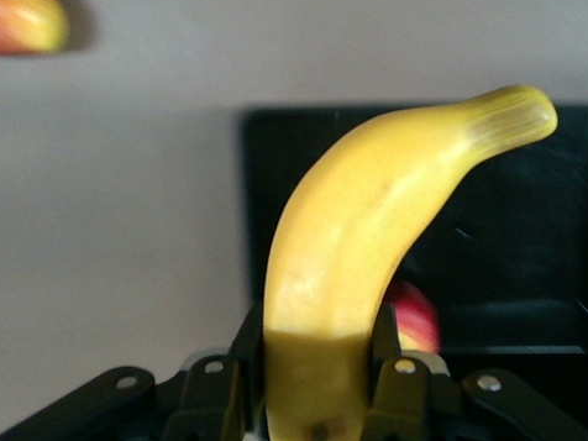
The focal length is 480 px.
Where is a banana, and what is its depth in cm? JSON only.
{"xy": [367, 199], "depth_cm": 12.7}
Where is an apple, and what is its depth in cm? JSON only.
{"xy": [5, 11], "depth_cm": 32.7}
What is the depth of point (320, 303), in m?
0.128
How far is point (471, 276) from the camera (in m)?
0.413
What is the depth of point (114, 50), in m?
0.380
